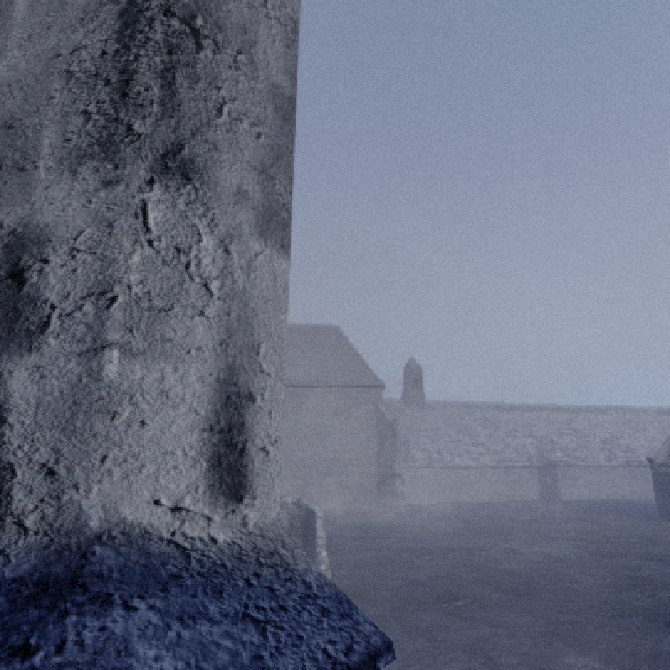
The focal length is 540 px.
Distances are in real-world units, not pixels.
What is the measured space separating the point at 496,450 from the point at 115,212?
5031 cm

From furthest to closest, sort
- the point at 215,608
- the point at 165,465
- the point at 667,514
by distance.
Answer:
the point at 667,514 → the point at 165,465 → the point at 215,608

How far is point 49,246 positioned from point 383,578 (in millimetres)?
15049

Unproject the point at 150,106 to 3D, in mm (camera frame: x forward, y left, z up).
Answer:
(998, 346, 431)

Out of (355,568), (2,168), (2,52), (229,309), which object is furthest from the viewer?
(355,568)

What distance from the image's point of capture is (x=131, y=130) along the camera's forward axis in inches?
39.3

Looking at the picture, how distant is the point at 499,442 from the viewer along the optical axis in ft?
161

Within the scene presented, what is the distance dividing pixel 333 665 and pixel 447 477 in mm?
46464

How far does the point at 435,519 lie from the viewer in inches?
1192

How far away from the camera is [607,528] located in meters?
25.6

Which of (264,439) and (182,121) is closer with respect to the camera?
(182,121)

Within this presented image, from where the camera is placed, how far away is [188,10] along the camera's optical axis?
3.68ft

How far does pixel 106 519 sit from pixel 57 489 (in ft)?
0.38

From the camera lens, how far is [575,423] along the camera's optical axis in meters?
54.2

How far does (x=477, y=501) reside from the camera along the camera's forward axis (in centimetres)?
4524

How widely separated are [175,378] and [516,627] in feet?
36.3

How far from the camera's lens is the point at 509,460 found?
47.0 meters

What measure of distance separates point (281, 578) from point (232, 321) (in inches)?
20.3

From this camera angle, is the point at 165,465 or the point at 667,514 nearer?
the point at 165,465

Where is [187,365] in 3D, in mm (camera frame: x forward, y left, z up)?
(1016, 275, -55)

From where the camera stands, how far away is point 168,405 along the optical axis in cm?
97

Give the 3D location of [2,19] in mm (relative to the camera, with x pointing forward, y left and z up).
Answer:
(1394, 873, 832)

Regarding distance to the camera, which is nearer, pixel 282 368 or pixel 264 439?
pixel 264 439
